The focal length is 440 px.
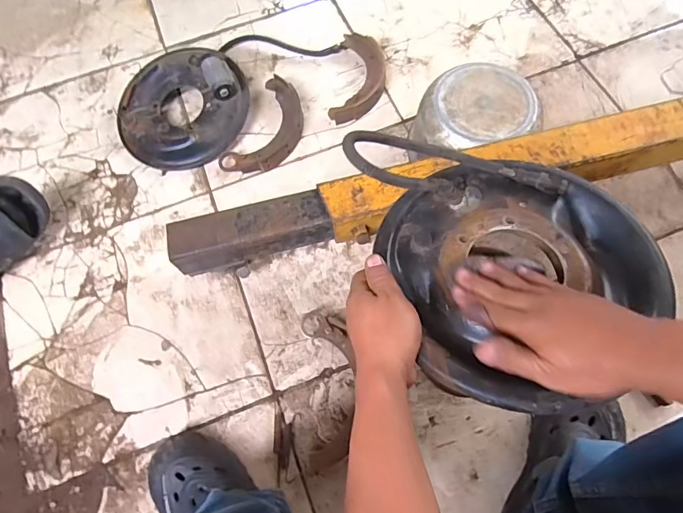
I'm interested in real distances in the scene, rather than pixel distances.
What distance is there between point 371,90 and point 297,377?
56.5 cm

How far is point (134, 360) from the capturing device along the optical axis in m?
0.728

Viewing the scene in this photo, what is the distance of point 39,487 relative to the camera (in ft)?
2.178

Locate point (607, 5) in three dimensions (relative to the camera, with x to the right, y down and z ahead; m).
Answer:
(0.581, -0.550, 0.966)

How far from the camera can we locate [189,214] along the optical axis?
32.57 inches

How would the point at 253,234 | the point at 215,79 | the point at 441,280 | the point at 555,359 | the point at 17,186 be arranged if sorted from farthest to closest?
the point at 215,79 → the point at 17,186 → the point at 253,234 → the point at 441,280 → the point at 555,359

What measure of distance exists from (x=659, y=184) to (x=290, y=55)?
0.767 m

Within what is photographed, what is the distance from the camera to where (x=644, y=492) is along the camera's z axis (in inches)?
16.23

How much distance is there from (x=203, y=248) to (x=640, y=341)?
510 mm

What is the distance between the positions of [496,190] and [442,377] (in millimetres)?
223

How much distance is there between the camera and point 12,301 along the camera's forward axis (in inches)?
30.57

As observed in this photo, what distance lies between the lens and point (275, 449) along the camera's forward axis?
2.163 ft

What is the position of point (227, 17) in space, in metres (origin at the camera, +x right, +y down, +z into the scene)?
(-0.260, -0.543, 1.004)

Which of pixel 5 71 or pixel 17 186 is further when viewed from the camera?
pixel 5 71

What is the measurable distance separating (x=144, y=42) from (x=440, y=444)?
1.010 m

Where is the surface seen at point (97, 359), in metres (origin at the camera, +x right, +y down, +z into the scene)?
(-0.406, 0.170, 0.733)

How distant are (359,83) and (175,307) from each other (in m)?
0.572

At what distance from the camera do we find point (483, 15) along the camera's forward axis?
96.7 cm

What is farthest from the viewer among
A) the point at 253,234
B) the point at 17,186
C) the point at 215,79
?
the point at 215,79

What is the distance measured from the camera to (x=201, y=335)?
2.431ft

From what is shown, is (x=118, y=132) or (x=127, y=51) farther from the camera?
(x=127, y=51)

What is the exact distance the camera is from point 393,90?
0.907 metres

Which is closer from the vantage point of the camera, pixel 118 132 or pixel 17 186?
pixel 17 186
